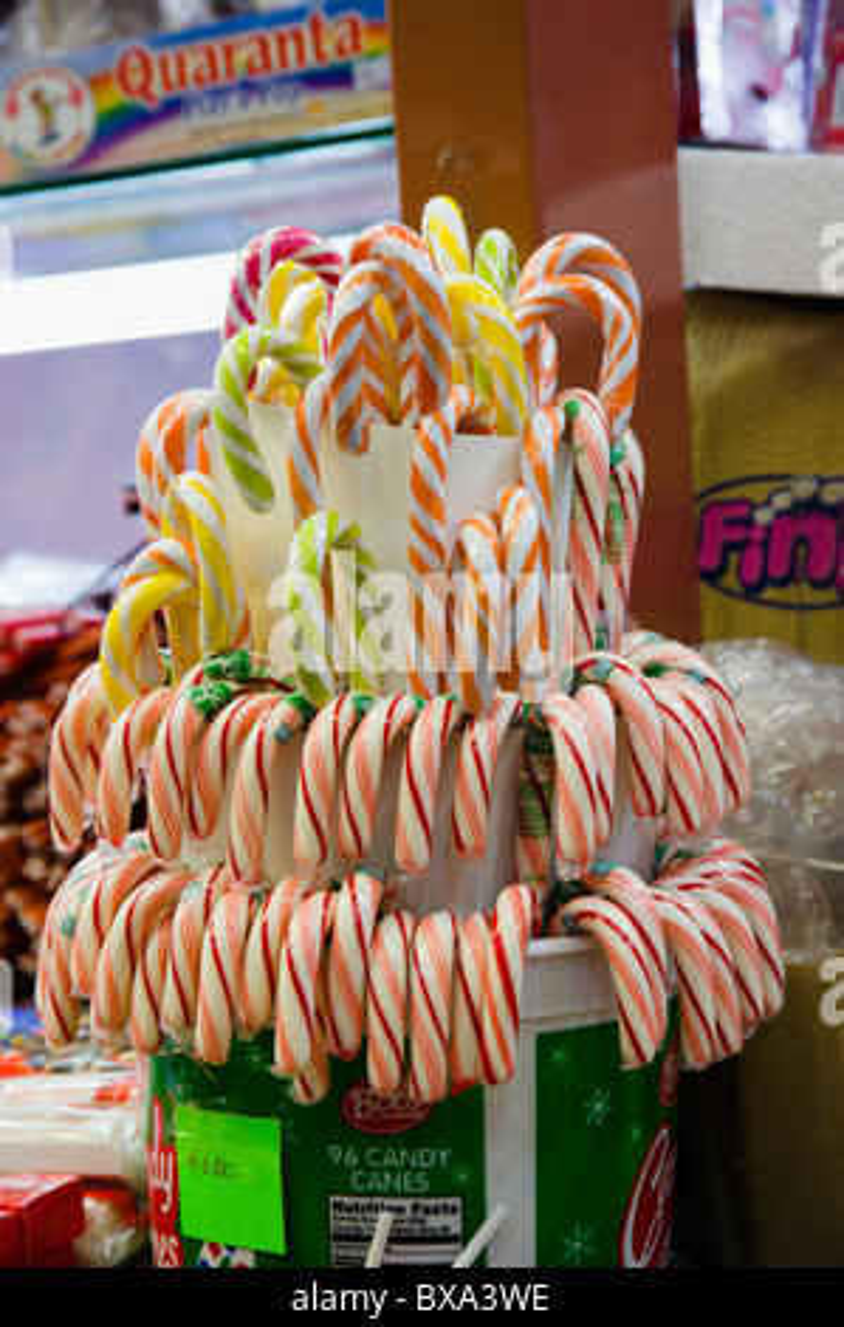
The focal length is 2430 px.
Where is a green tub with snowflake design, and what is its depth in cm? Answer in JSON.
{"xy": [419, 1153], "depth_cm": 81.4}
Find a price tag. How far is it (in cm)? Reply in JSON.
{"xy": [230, 1178], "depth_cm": 83.5}
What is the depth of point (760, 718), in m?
0.998
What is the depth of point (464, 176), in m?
1.070
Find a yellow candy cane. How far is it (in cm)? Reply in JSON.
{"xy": [210, 560], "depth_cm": 83.8}
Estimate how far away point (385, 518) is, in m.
0.851
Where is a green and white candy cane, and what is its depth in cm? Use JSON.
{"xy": [331, 614], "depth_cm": 82.5}
